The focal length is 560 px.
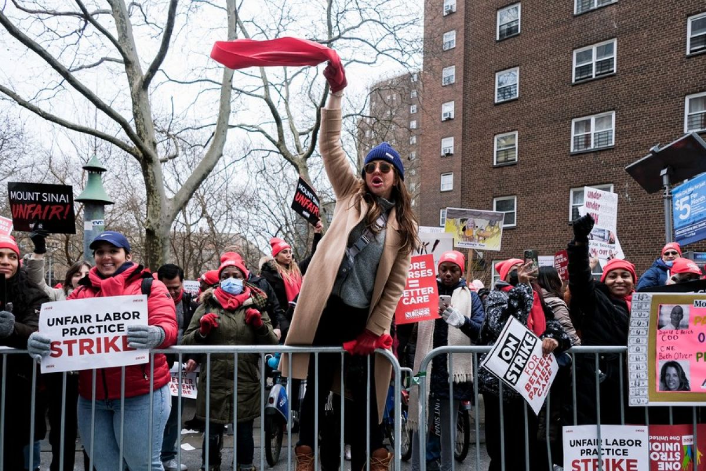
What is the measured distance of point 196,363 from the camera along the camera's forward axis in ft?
18.2

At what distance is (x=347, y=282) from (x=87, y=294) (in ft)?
5.49

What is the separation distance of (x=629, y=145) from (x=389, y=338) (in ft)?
60.3

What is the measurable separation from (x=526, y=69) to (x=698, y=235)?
1666cm

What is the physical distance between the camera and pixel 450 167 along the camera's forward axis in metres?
33.1

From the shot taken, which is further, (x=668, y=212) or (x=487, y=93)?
(x=487, y=93)

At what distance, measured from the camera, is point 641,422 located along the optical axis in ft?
12.7

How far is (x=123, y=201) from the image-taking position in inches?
906

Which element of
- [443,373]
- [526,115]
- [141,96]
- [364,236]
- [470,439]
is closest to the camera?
[364,236]

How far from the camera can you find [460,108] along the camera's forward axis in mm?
32625

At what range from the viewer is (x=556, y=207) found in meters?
20.7

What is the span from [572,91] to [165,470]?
1979 centimetres

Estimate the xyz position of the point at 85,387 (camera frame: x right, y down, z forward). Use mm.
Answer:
(-1674, 950, 3480)

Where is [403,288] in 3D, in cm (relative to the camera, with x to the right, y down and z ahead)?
(30, 32, 333)

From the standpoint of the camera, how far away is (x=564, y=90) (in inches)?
824

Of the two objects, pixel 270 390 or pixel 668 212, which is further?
pixel 668 212

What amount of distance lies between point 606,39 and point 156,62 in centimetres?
1592

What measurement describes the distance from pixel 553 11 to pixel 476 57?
3880 mm

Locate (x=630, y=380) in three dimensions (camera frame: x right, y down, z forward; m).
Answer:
(1.86, 0.97, 3.72)

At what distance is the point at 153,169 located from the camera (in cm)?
1154

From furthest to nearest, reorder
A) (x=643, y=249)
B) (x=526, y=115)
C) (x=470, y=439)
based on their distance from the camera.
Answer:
(x=526, y=115), (x=643, y=249), (x=470, y=439)

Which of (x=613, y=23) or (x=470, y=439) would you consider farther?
(x=613, y=23)

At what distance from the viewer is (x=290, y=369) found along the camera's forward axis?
339 cm
